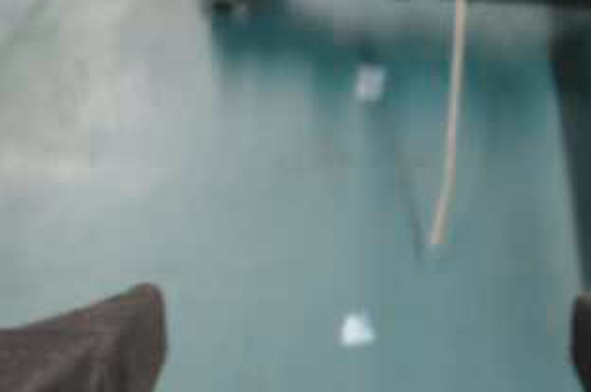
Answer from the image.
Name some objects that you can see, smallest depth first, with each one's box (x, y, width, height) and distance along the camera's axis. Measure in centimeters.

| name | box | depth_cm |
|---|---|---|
| white tape piece | [339, 312, 37, 36] | 38.1 |
| white tape piece | [355, 65, 32, 38] | 46.6 |

